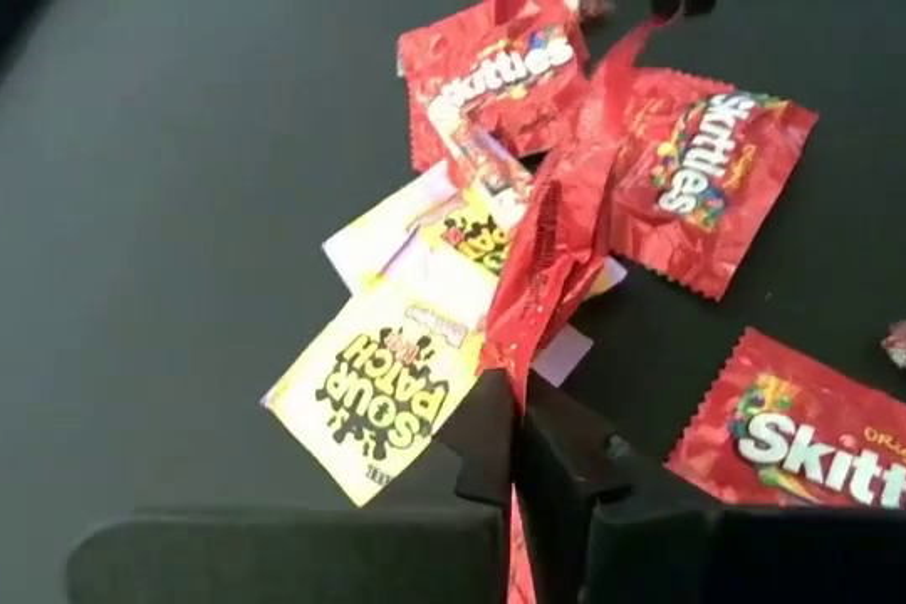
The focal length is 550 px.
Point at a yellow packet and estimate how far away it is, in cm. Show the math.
Location: (373, 388)
Edges: (314, 454), (444, 312)
Span in pixels = √((444 - 314)² + (454 - 312)²) = 193 px
Actual span ≈ 5.9 cm
Depth = focal length · actual span / span in pixels = 550 · 5.9 / 193 = 16.8 cm
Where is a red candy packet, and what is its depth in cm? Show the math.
Location: (507, 72)
Edges: (408, 94), (581, 68)
Span in pixels = √((581 - 408)² + (94 - 68)²) = 175 px
Actual span ≈ 6.8 cm
Depth = focal length · actual span / span in pixels = 550 · 6.8 / 175 = 21.4 cm
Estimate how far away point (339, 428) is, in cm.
16.5
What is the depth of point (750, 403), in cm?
14.6
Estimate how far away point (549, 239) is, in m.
0.100
